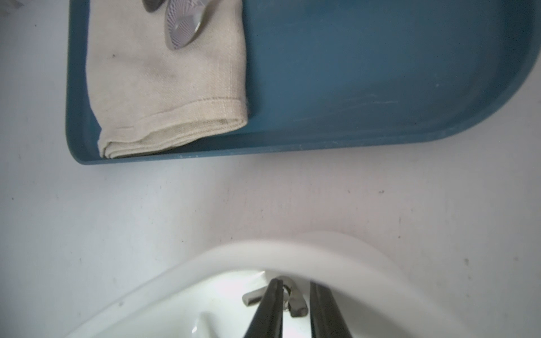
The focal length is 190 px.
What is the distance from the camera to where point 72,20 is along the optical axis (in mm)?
169

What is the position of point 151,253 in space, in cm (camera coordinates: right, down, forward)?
(-9.7, 5.8, 14.7)

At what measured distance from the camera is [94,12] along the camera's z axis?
150 millimetres

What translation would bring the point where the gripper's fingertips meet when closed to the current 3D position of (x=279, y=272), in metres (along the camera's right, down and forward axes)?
(-0.003, 0.000, 0.010)

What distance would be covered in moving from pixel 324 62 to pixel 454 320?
12.3 centimetres

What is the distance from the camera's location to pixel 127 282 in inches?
6.18

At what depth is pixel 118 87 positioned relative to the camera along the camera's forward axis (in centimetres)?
12.9

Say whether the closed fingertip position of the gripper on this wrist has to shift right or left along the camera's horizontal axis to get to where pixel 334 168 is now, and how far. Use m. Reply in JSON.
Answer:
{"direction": "right", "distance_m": 0.025}

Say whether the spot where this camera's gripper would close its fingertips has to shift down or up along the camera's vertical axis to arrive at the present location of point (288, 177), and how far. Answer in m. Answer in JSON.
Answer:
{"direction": "up", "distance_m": 0.049}

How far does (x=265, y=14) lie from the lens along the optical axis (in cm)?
10.8

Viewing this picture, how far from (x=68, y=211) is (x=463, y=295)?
0.31 metres

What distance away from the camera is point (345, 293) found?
92 mm

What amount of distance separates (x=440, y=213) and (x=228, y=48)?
12.6 cm

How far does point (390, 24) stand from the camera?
0.09m

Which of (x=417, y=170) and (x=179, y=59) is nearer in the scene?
(x=417, y=170)

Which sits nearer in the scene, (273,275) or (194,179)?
(273,275)

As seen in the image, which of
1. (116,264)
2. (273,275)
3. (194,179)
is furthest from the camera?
(116,264)

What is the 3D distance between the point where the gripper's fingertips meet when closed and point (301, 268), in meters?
0.01

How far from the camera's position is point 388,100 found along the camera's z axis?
8.8 cm

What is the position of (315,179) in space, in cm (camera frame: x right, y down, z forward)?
(2.1, 0.3, 10.2)

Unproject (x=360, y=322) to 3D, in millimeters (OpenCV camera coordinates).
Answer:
(41, 67, 92)

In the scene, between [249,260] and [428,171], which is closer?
[428,171]

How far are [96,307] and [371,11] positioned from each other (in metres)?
0.29

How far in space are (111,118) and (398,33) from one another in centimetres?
18.2

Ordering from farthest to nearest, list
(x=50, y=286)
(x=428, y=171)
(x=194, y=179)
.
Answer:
(x=50, y=286) > (x=194, y=179) > (x=428, y=171)

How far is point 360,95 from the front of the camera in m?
0.09
